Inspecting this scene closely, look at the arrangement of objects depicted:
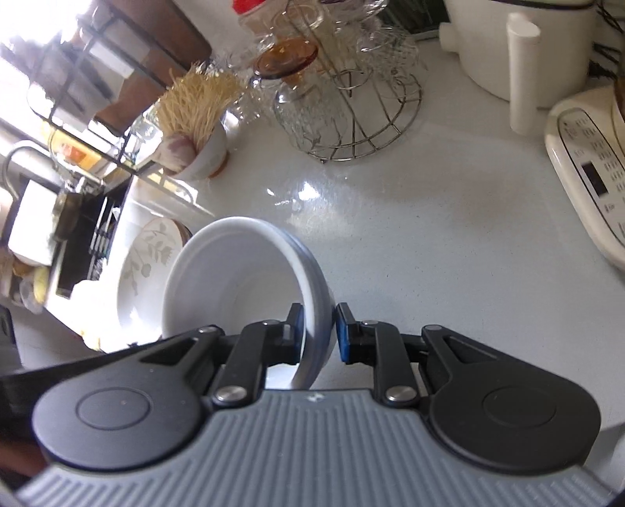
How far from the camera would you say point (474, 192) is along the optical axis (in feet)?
0.761

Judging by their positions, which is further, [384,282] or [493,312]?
[384,282]

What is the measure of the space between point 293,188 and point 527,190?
0.252 metres

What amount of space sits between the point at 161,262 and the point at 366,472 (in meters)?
0.420

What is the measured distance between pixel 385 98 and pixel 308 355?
12.04 inches

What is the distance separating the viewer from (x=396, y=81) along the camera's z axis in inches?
12.17

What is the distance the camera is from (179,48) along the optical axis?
0.386 m

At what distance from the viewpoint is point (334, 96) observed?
252mm

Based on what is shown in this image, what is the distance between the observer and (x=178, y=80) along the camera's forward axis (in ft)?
1.170

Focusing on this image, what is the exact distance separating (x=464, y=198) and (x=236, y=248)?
19.7cm

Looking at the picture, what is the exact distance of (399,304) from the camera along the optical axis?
9.22 inches

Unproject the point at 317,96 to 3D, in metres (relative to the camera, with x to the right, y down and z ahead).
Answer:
(0.001, -0.132, 0.245)

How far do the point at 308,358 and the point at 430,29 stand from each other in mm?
425

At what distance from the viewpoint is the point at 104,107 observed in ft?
1.343

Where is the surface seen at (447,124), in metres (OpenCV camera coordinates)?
(0.138, -0.121, 0.266)

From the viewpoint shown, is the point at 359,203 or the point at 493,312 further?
the point at 359,203

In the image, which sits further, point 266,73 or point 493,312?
point 266,73

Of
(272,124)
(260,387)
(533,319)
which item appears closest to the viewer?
(260,387)

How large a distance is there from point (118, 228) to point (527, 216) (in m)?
0.756

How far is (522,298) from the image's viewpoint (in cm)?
18.4

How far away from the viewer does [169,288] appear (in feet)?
0.540

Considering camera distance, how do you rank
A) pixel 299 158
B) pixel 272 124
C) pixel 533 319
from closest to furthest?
pixel 533 319, pixel 299 158, pixel 272 124

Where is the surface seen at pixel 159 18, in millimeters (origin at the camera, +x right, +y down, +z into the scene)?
(-268, -377, 329)
